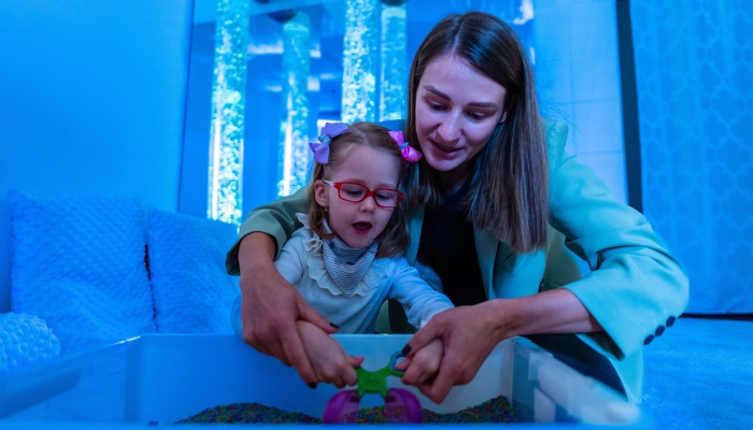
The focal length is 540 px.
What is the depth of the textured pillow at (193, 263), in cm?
155.3
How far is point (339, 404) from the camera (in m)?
0.702
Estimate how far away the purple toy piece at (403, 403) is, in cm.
69.9
